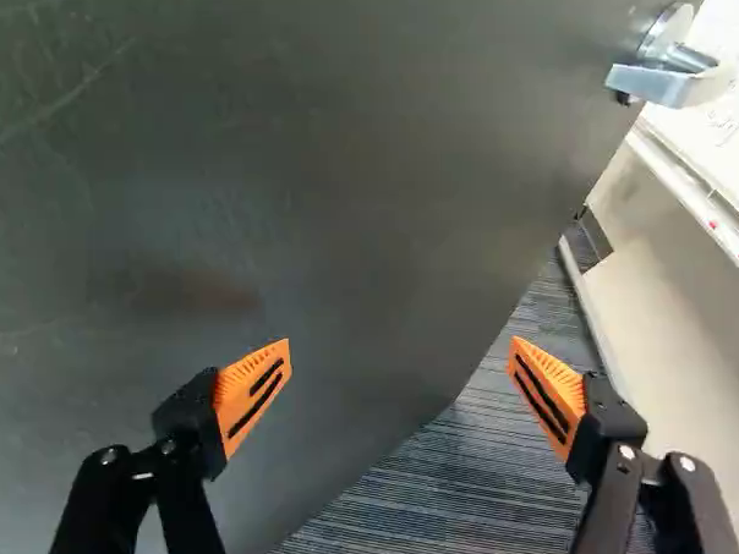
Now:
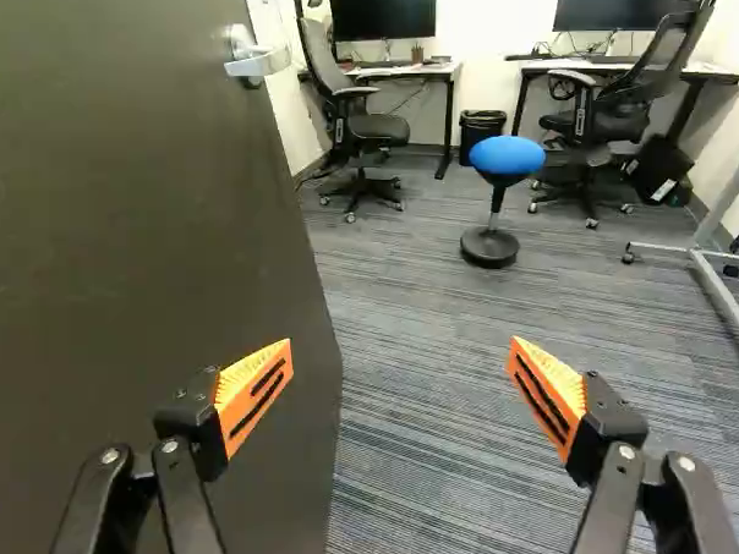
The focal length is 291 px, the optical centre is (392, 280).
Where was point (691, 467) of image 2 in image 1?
on the gripper
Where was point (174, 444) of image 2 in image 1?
on the gripper
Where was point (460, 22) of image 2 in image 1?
out of view
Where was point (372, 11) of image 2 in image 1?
out of view
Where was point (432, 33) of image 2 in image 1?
out of view
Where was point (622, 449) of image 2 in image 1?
on the gripper
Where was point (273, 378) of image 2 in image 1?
on the gripper
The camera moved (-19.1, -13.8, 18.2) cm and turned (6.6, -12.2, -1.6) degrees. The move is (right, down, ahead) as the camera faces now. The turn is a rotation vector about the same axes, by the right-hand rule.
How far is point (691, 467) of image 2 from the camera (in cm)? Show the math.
In image 1: it moves with the camera, so can't triangulate
Estimated depth ≈ 9.5 cm
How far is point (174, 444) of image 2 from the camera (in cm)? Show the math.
In image 1: it moves with the camera, so can't triangulate
Estimated depth ≈ 10.2 cm
